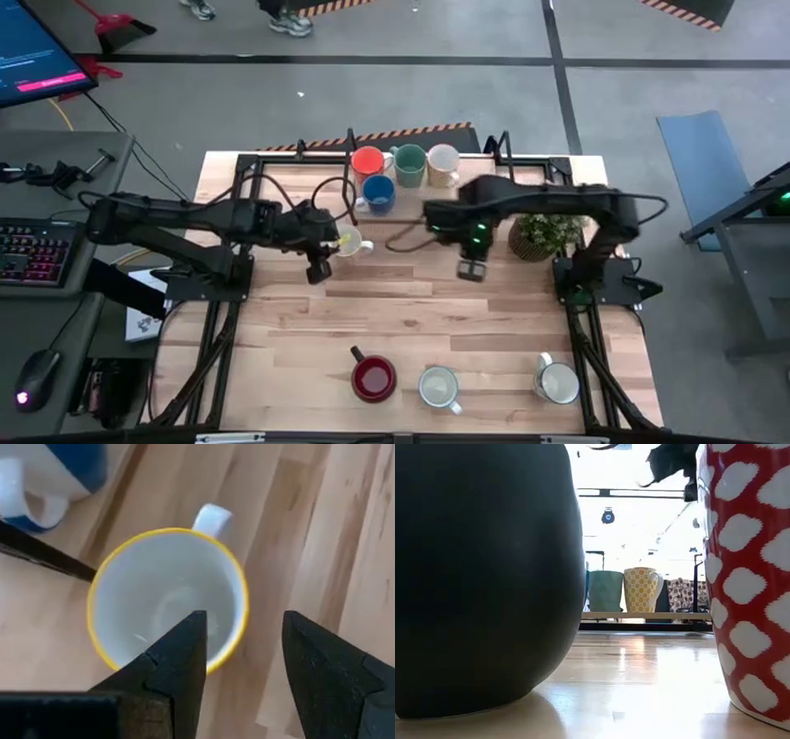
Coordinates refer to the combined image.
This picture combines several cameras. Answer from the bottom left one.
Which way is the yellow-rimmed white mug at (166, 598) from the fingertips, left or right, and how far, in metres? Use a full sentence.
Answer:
The arm's lateral step to align the jaws with the yellow-rimmed white mug at (166, 598) is 0.054m left.
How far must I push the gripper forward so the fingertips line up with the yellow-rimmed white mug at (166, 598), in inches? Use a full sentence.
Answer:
The axial distance from the jaws to the yellow-rimmed white mug at (166, 598) is 6.3in.
